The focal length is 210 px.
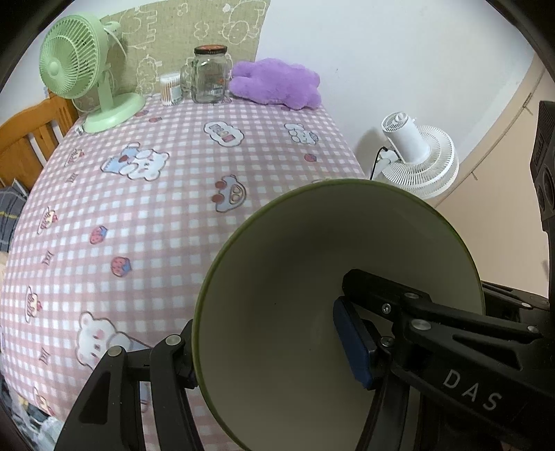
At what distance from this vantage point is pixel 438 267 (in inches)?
3.44

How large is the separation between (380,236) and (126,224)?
0.28 m

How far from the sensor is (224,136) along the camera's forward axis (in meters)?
0.34

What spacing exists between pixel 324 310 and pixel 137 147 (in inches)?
15.50

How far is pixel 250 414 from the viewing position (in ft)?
0.22

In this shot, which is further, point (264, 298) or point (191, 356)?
point (264, 298)

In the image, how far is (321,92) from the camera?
0.51 metres

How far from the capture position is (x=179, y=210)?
256 millimetres

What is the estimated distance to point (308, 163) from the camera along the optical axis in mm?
354

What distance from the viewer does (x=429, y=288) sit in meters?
0.10

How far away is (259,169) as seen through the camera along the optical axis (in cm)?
32.1

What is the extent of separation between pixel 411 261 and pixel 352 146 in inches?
29.51

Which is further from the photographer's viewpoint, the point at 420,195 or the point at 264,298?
the point at 420,195

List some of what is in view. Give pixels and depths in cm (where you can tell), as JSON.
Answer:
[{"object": "purple plush toy", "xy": [276, 83], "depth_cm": 39.0}, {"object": "green desk fan", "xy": [80, 69]}, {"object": "pink-and-white checked tablecloth", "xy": [167, 208], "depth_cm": 25.3}, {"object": "lidded glass jar", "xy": [210, 75]}]

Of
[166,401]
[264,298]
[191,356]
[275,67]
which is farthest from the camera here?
[275,67]

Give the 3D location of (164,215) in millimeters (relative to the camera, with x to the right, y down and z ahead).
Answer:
(-150, -35, 247)

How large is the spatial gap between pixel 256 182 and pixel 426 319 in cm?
28.5

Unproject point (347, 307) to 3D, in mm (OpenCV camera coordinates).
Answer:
(36, 35, 107)
